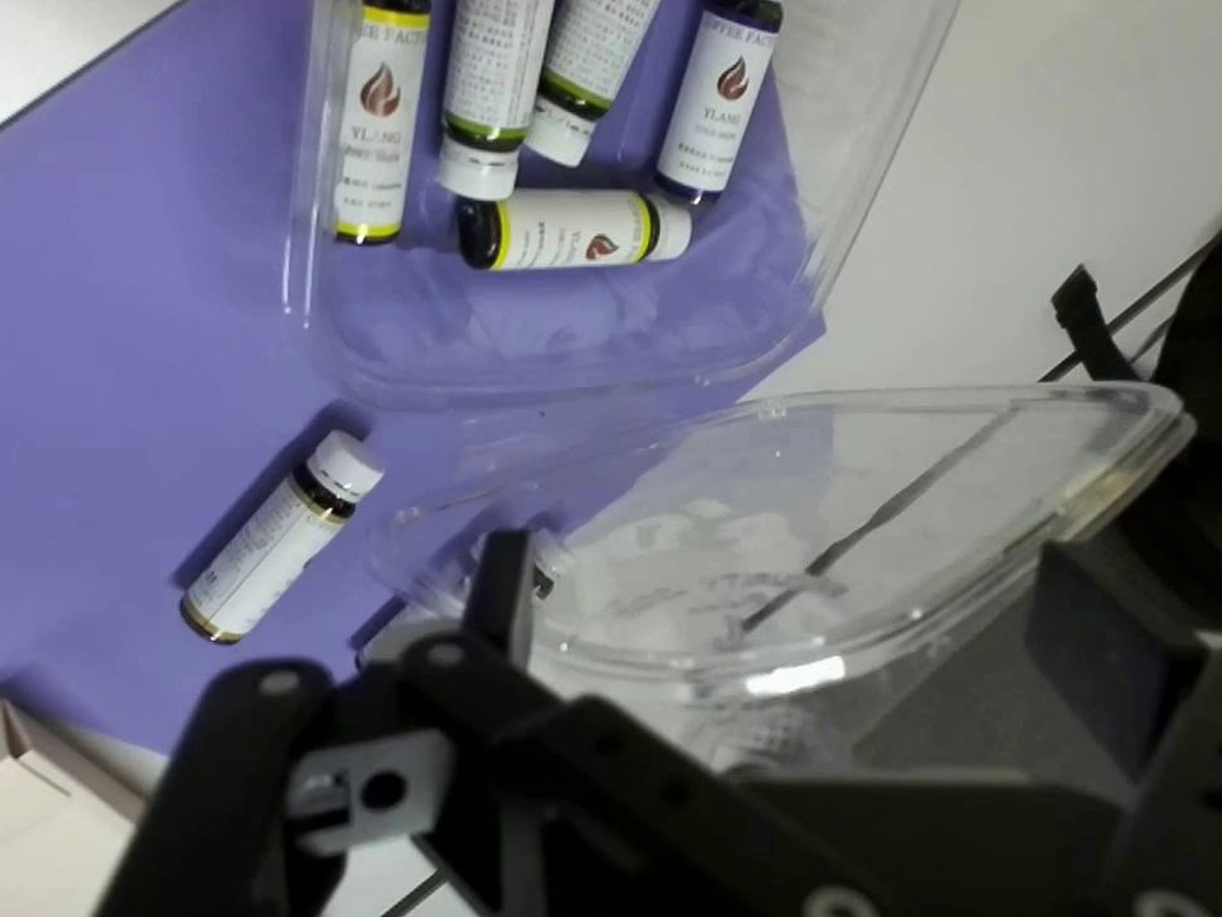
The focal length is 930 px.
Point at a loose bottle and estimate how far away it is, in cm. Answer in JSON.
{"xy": [281, 535], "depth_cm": 30.2}
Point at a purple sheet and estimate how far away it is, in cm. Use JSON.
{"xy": [87, 343], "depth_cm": 24.9}
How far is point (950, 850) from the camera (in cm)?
8.7
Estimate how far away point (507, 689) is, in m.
0.107
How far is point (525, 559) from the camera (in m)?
0.143
